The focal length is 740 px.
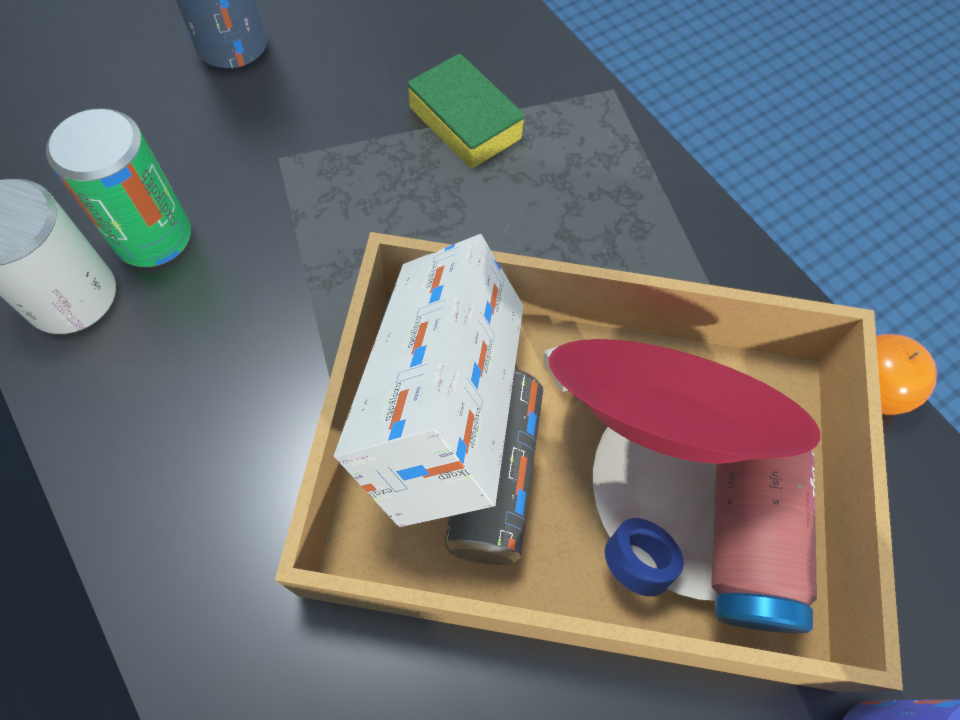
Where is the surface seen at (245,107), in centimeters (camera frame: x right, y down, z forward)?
(-22.5, -24.2, 70.6)

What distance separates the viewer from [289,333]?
1.986 ft

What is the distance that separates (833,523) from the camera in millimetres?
536

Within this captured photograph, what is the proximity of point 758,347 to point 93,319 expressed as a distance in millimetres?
541

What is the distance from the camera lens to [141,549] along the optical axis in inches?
20.80

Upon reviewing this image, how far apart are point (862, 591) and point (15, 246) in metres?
0.612

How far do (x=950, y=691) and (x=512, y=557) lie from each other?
31.6cm

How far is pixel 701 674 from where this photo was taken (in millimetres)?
505

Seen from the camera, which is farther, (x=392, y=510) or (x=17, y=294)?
(x=17, y=294)

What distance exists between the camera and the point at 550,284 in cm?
56.9

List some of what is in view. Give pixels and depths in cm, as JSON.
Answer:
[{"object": "sponge", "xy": [465, 110], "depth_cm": 67.1}]

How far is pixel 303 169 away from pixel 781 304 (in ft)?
1.405

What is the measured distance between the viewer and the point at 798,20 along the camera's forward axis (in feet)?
6.940

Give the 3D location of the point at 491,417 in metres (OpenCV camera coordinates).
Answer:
(0.007, 0.036, 0.467)

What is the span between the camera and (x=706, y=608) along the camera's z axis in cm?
52.0

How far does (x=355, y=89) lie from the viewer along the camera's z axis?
720 millimetres

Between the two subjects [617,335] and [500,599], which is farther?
[617,335]

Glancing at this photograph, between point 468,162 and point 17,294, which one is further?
point 468,162
